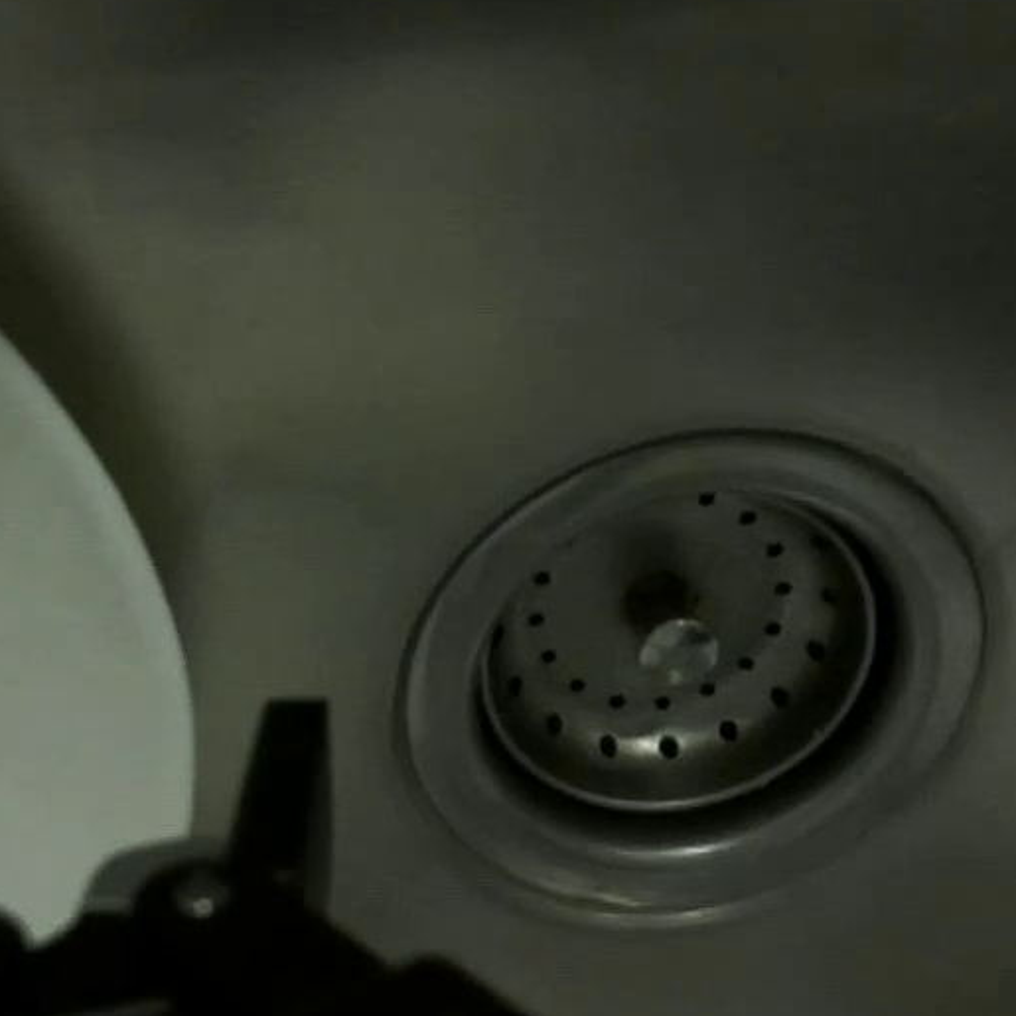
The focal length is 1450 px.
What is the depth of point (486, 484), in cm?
24.8
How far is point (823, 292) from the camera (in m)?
0.233
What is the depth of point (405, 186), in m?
0.216
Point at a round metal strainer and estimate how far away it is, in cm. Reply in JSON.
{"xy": [679, 652], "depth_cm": 28.3}
